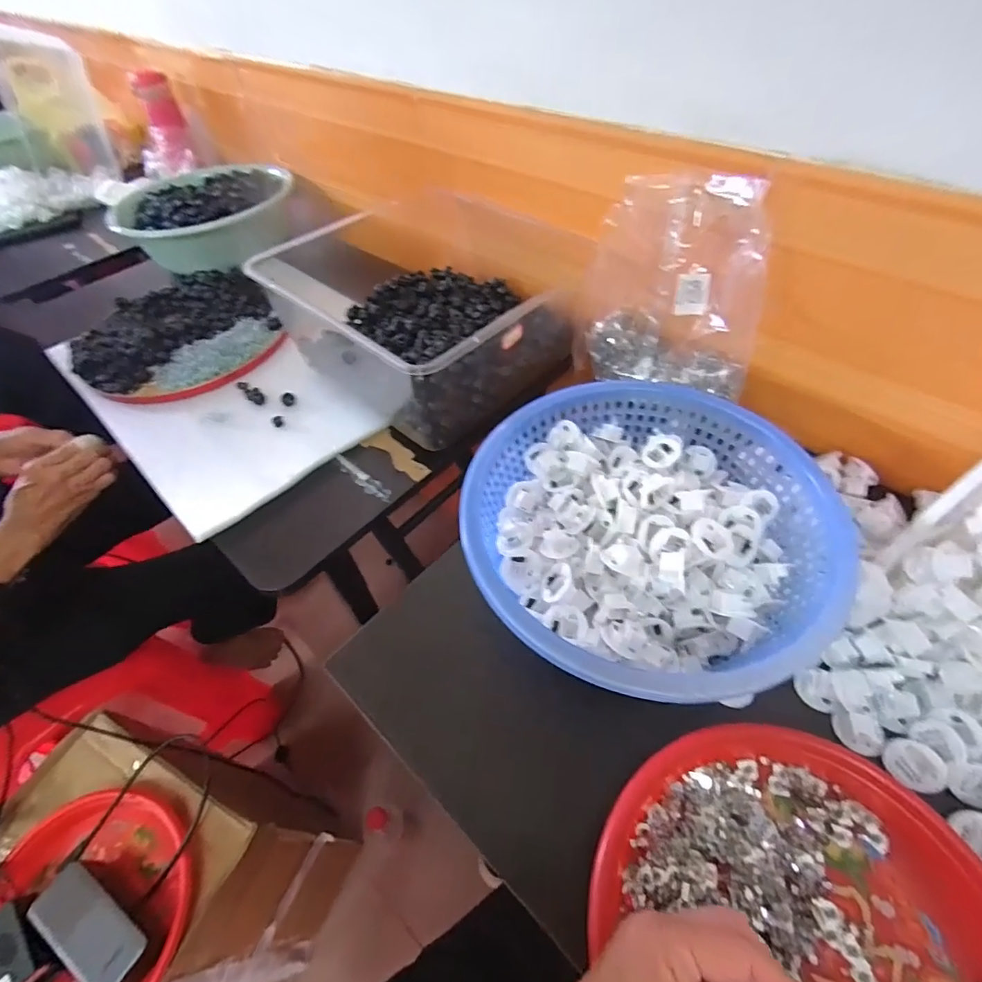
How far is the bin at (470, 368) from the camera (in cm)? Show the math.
Opposite edges: (245, 273), (582, 273)
Actual size ≈ 40.7 cm
Apparent size = 582 - 245 = 337 px
Focal length ≈ 490 px
Distance = focal length × actual size / apparent size = 490 × 40.7 / 337 = 59.2 cm
